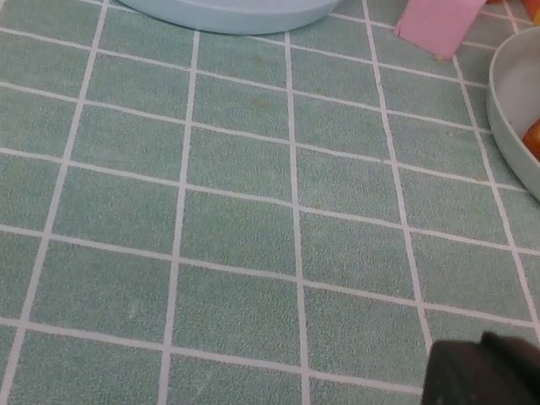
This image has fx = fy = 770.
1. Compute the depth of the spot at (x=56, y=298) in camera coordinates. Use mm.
251 millimetres.
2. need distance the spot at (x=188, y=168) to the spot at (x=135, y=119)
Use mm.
36 millimetres.
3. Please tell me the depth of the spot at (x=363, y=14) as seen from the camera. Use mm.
450 millimetres.
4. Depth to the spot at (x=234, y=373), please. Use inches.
9.9 inches.
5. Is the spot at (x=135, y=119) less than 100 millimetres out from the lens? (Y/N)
N.
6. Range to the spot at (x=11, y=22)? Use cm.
35.5 centimetres.
